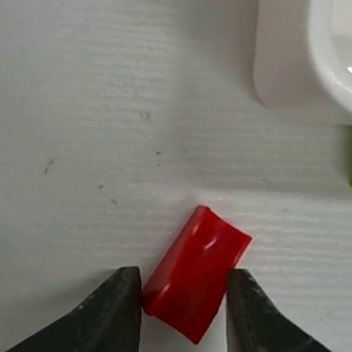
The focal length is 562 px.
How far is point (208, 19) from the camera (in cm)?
15.3
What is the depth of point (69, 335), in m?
0.097
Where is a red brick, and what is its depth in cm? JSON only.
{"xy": [202, 262], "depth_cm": 14.7}
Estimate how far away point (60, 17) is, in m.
0.144
